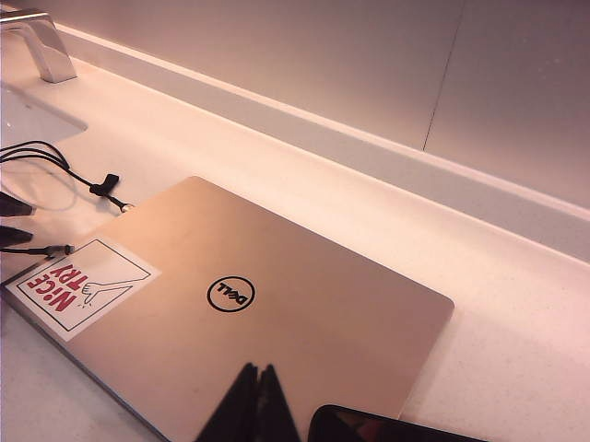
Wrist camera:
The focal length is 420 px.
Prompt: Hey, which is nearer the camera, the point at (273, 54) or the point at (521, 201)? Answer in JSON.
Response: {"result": "point at (521, 201)"}

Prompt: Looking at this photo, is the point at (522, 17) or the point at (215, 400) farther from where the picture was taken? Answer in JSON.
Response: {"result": "point at (522, 17)"}

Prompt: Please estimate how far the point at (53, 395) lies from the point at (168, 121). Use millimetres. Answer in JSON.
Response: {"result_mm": 445}

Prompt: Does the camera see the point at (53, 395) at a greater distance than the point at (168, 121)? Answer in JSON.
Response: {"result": false}

